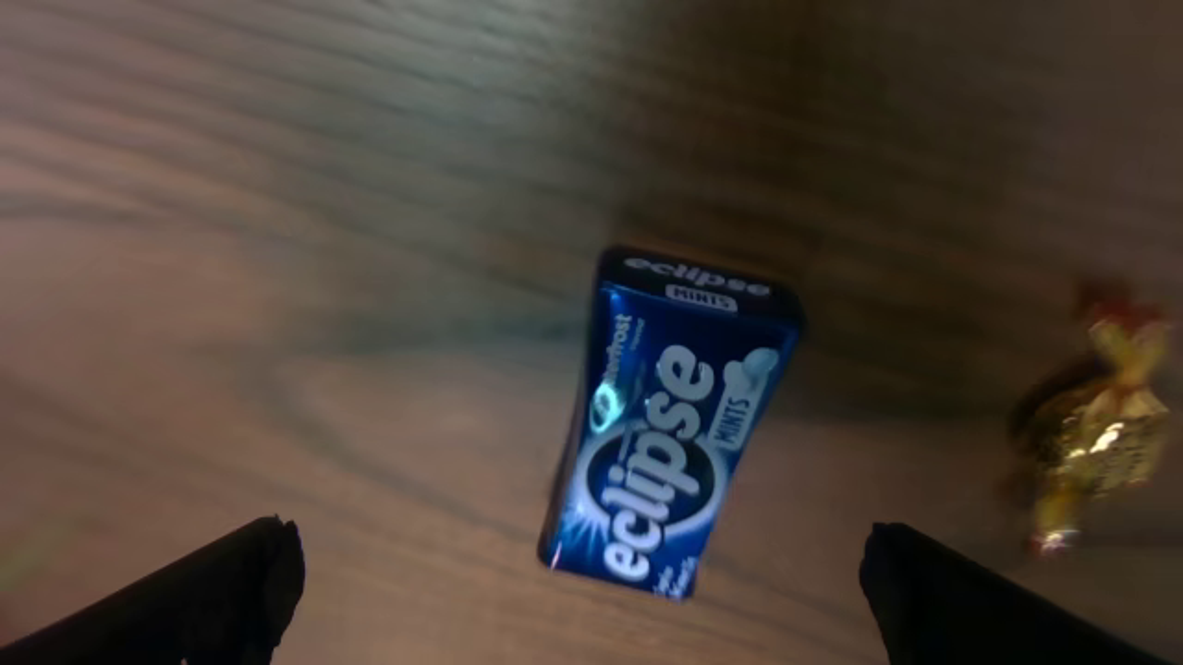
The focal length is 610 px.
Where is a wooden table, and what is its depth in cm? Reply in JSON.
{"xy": [278, 241], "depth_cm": 13.5}
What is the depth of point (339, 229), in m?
0.132
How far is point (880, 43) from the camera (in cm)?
10.5
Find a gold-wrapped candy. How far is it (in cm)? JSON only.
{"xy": [1091, 425], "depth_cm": 12.6}
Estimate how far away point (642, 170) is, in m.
0.118
